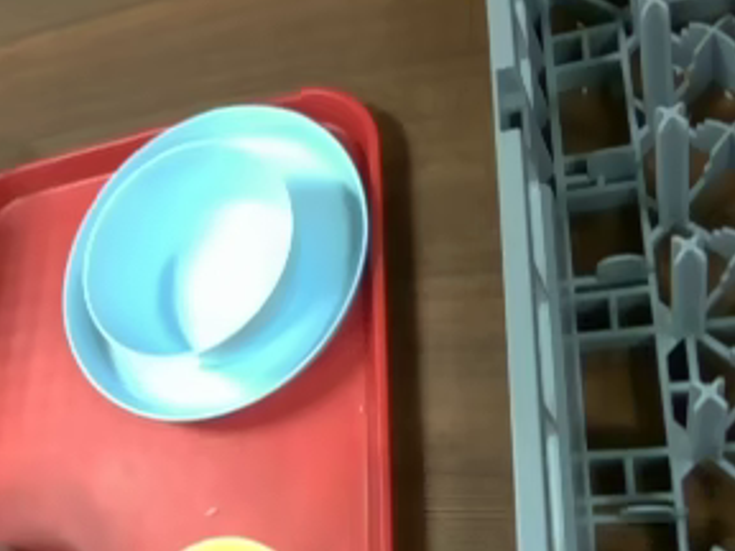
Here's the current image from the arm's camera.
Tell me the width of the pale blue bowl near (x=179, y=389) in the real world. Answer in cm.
18.5 cm.
